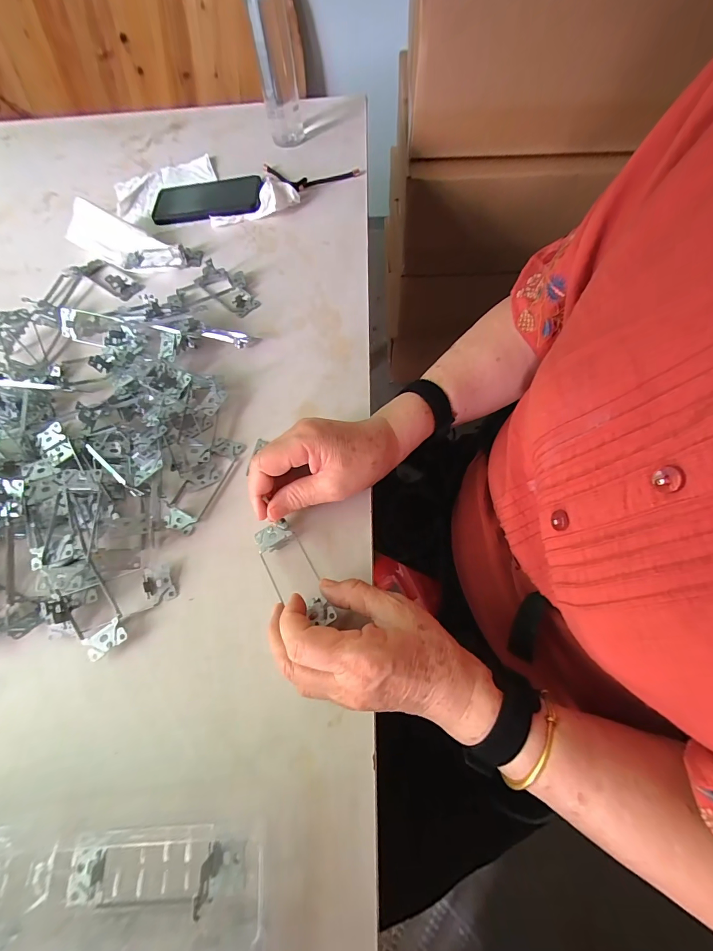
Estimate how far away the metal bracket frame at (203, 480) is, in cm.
36.4
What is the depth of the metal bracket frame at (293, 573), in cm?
31.5
